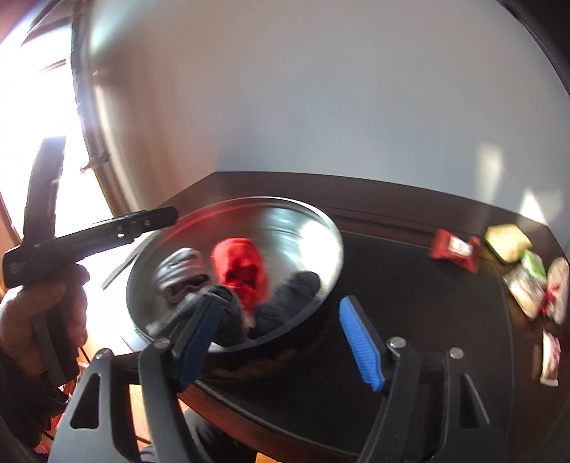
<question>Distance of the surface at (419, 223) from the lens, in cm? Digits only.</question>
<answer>34.4</answer>
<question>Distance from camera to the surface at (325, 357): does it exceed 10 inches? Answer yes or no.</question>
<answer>no</answer>
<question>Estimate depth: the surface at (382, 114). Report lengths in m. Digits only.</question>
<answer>0.406</answer>
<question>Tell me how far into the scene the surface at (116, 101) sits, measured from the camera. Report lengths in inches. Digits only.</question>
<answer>30.4</answer>
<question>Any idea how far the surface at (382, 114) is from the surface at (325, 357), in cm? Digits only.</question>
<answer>50.8</answer>
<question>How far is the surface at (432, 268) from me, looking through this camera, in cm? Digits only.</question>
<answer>25.3</answer>
